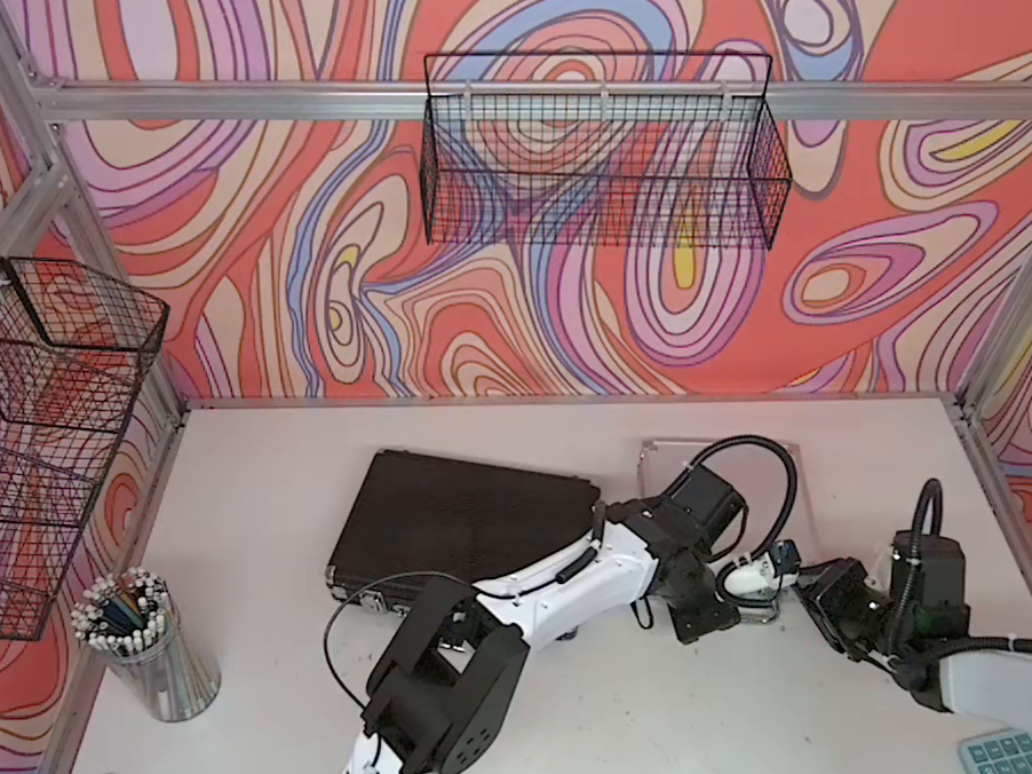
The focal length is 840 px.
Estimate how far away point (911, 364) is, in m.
1.24
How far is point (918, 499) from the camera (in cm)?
76.6
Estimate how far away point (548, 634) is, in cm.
63.5
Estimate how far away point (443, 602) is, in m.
0.61
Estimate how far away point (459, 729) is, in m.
0.59
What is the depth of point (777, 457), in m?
0.82
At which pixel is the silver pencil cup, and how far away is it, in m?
(141, 634), 0.790 m
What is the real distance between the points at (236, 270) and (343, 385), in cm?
22.4
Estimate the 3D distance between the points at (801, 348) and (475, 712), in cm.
82.8
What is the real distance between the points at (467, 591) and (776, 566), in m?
0.38
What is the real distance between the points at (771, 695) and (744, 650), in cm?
6.1
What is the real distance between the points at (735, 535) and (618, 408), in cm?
46.0
